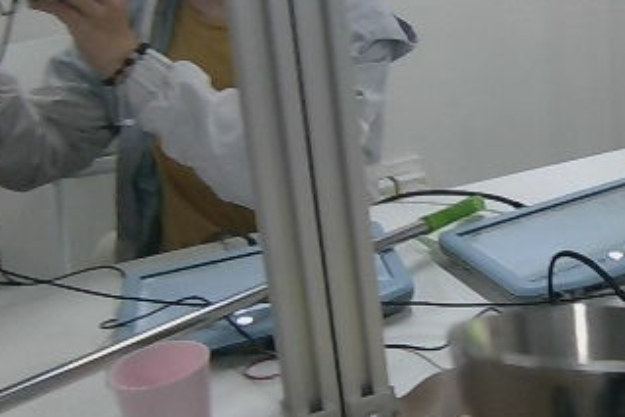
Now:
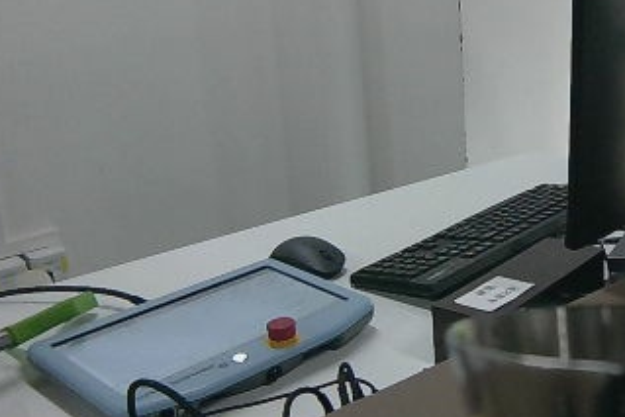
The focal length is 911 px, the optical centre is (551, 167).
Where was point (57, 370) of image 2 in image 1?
[464, 254]
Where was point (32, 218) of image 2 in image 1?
[400, 143]
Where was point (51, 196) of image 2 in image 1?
[416, 125]
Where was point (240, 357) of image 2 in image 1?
[615, 255]
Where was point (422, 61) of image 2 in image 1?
out of view
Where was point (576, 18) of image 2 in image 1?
out of view
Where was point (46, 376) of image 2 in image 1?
[453, 259]
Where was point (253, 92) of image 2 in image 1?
[586, 36]
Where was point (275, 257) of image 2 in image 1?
out of view
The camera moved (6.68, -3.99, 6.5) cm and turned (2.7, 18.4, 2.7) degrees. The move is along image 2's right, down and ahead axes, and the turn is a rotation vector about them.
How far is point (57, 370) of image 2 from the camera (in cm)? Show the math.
Same point in image 1: (464, 254)
Lens distortion: small
Corrected for the turn = (464, 254) rotated by (-2.7, -18.4, -2.7) degrees = (153, 319)
Disparity in x = 153 - 57 = 96 px
Pixels from centre = 153 - 551 = -398 px
Depth = (focal length * move right - pixels from centre * move ahead) / disparity = (911 * 6.68 - (-398) * 6.5) / 96 = (6085.48 - (-2587)) / 96 = 8672.48 / 96 = 90.3 cm
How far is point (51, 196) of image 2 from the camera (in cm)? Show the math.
Same point in image 1: (416, 125)
Lens distortion: small
Corrected for the turn = (416, 125) rotated by (-2.7, -18.4, -2.7) degrees = (90, 181)
Disparity in x = 90 - 51 = 39 px
Pixels from centre = 90 - 551 = -461 px
Depth = (focal length * move right - pixels from centre * move ahead) / disparity = (911 * 6.68 - (-461) * 6.5) / 39 = (6085.48 - (-2996.5)) / 39 = 9081.98 / 39 = 232.9 cm
